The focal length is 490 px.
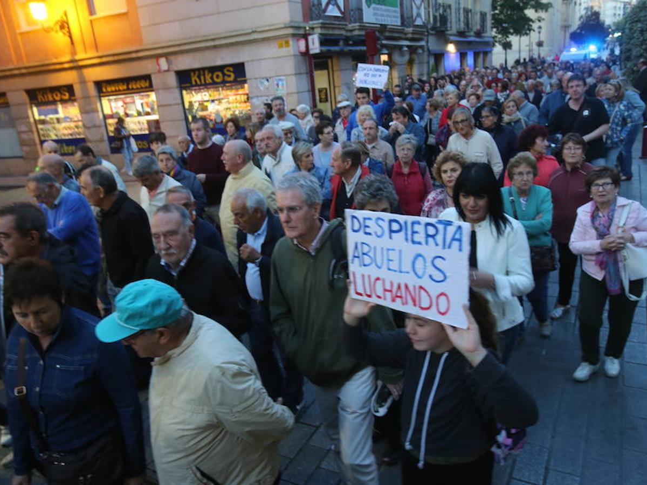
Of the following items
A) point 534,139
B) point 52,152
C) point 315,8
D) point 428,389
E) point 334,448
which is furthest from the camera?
point 315,8

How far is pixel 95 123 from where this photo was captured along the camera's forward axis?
18.3 meters

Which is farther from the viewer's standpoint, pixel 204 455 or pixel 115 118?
pixel 115 118

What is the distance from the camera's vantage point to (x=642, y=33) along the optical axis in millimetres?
16931

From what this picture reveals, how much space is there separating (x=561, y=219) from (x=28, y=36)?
20.8 m

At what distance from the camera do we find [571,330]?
4889mm

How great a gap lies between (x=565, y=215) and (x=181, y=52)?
570 inches

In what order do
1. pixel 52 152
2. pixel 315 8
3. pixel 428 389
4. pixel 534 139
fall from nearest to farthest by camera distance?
pixel 428 389, pixel 534 139, pixel 52 152, pixel 315 8

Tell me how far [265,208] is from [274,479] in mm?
1923

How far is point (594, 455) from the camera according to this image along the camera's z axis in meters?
3.26

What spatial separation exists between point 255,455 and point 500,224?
1938 millimetres

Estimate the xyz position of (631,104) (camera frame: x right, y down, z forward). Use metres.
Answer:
(5.22, -2.34, 8.34)

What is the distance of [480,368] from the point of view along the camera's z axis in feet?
5.71

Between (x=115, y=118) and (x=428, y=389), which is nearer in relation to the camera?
(x=428, y=389)

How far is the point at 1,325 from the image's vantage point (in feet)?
11.1

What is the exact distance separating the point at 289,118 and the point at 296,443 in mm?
7231

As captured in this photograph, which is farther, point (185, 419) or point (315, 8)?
point (315, 8)

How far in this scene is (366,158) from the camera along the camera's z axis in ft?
18.7

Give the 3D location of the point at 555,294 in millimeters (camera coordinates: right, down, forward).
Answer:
(2694, 604, 5701)

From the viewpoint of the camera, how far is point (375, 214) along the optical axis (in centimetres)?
203

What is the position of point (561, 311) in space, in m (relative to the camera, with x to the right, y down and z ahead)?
(2.51, 0.73, 5.17)

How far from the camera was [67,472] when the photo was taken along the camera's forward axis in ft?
7.96

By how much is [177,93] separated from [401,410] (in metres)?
16.4
